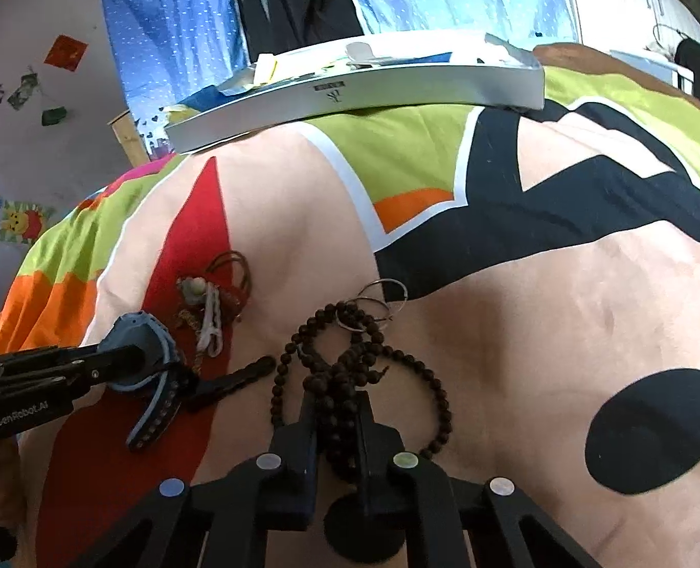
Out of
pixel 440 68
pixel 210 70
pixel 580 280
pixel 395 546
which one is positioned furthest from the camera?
pixel 210 70

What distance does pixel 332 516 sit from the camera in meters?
0.082

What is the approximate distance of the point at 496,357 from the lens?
137 mm

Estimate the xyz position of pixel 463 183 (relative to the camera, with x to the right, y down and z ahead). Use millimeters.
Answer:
(71, -64, 182)

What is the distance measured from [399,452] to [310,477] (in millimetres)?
27

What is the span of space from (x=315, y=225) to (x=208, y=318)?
0.095m

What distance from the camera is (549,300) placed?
140 millimetres

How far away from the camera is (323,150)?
0.220 m

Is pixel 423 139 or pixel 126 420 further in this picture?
pixel 423 139

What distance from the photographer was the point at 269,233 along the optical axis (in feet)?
0.725

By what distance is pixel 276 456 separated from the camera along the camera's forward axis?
0.239 ft

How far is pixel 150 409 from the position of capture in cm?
13.4

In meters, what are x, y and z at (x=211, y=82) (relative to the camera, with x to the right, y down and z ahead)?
(-0.479, -0.748, 0.882)

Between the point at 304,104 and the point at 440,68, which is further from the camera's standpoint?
the point at 304,104

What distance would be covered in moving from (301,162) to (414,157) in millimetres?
84

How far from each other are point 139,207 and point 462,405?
0.338 m

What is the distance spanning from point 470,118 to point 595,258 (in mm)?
124

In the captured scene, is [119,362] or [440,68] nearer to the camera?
[119,362]

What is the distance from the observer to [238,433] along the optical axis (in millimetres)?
132

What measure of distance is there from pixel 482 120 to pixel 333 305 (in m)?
0.163

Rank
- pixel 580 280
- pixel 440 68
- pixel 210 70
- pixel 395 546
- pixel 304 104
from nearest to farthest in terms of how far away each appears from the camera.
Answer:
1. pixel 395 546
2. pixel 580 280
3. pixel 440 68
4. pixel 304 104
5. pixel 210 70

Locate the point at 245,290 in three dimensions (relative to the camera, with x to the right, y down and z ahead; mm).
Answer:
(-70, 4, 204)

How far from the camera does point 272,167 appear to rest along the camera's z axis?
0.778ft
